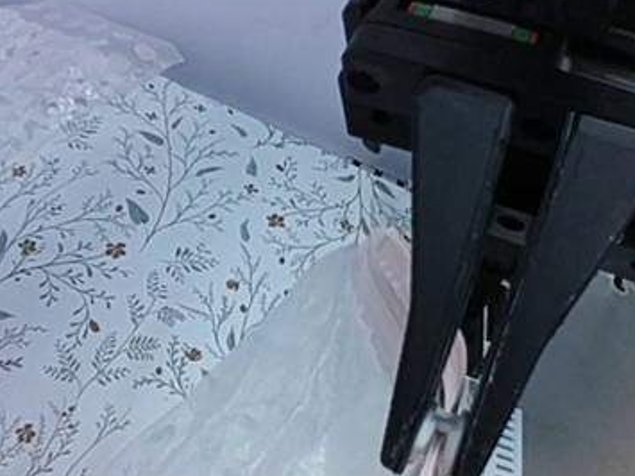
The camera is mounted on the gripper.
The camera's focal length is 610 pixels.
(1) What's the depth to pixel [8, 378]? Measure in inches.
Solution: 15.2
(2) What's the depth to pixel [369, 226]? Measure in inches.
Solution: 25.1
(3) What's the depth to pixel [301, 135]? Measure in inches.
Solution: 30.0
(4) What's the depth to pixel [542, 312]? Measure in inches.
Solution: 4.2
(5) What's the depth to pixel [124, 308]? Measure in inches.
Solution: 18.2
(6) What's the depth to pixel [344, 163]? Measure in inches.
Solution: 27.5
